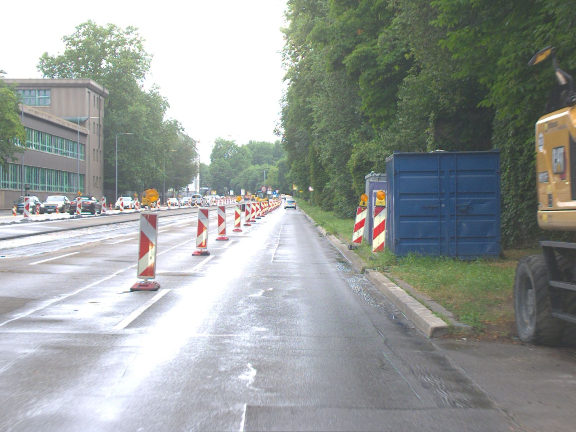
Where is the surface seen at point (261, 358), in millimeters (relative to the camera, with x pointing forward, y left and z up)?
(12120, 265, -1385)

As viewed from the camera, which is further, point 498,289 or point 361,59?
point 361,59

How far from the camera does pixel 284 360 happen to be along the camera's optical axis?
11.8 m

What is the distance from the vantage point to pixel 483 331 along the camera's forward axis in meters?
13.8

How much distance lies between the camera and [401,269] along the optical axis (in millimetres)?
23463

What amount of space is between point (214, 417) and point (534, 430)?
7.38 ft

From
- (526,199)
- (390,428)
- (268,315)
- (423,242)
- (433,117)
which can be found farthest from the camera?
(433,117)

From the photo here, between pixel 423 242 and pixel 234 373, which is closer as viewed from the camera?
pixel 234 373

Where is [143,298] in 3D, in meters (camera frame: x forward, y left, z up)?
(19.62, 2.30, -1.31)

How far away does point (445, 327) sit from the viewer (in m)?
14.1

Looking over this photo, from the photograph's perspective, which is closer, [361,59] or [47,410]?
[47,410]

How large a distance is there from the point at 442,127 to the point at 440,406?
98.5ft

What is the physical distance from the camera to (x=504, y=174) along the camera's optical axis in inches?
1057

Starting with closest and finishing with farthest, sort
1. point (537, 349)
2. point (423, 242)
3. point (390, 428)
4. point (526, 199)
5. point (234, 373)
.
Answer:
point (390, 428)
point (234, 373)
point (537, 349)
point (423, 242)
point (526, 199)

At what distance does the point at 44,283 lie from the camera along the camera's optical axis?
21191 millimetres

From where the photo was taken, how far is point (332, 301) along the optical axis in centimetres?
1871

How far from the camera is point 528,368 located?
1168 centimetres

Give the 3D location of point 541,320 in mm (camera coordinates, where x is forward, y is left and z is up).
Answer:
(13241, -2718, -1116)

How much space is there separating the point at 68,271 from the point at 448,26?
38.5ft

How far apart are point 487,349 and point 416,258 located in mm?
13574

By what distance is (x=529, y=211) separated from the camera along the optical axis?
31.5 metres

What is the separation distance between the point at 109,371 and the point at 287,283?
11.6 m

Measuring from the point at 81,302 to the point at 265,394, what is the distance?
842 cm
